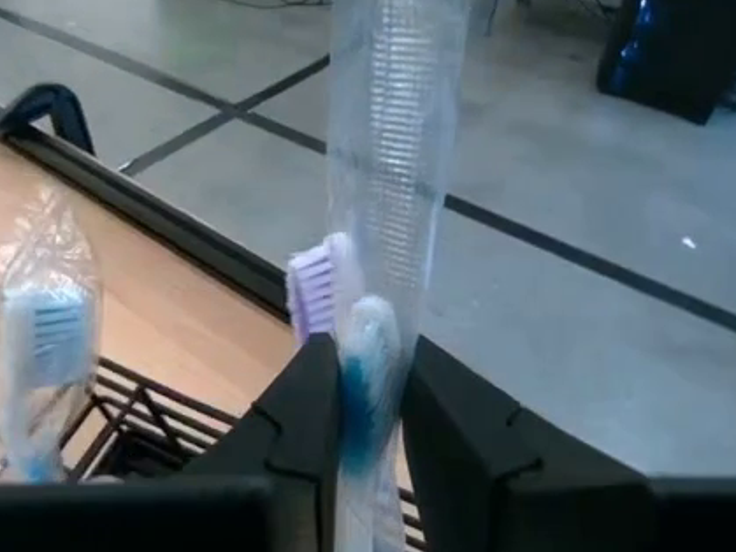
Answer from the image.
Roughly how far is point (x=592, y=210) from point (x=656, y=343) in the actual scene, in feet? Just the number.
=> 1.8
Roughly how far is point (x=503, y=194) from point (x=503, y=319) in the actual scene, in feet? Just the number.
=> 1.8
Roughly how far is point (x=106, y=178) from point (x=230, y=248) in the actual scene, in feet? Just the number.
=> 0.4
